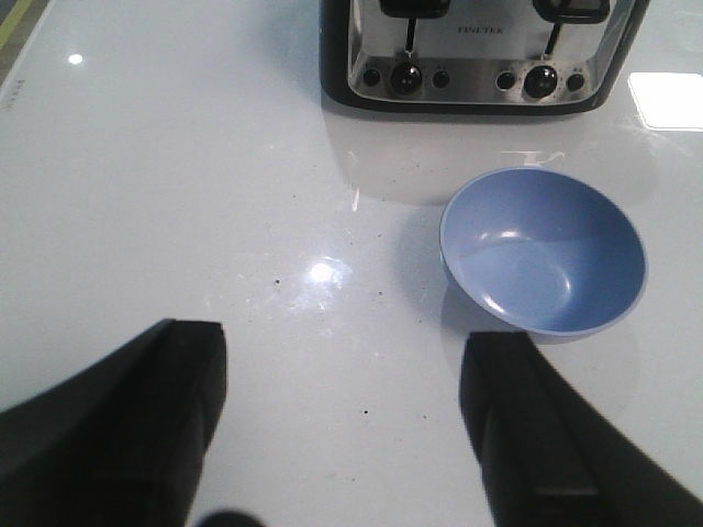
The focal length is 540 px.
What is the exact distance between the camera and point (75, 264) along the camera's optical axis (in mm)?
415

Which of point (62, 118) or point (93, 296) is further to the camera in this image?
point (62, 118)

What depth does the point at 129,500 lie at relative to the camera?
73 mm

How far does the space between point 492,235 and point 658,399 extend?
155mm

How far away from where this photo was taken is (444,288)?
0.404 meters

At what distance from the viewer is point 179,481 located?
3.23 inches

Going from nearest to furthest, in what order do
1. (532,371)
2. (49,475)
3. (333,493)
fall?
(49,475) → (532,371) → (333,493)

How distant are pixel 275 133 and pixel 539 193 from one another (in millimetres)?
238

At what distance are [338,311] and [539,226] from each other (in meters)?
0.168

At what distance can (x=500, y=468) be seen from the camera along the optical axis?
8.6cm

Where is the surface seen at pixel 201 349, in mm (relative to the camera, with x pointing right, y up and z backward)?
(-28, -21, -102)

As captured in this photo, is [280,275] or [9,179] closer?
[280,275]

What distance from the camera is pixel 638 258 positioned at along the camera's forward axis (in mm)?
356

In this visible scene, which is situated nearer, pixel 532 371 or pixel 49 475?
pixel 49 475

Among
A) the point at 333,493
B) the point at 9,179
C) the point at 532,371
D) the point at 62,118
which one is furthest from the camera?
the point at 62,118

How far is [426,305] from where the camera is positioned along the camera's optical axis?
1.296 feet

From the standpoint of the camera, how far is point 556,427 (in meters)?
0.082

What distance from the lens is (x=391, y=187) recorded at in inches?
18.06

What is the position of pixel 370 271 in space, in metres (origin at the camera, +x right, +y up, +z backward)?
(0.014, -0.025, -0.411)

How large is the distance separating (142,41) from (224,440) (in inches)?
16.93

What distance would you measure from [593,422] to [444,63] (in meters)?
0.415

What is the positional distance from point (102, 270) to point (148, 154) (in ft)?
0.396

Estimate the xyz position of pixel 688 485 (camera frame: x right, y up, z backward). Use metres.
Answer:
(0.203, -0.149, -0.326)
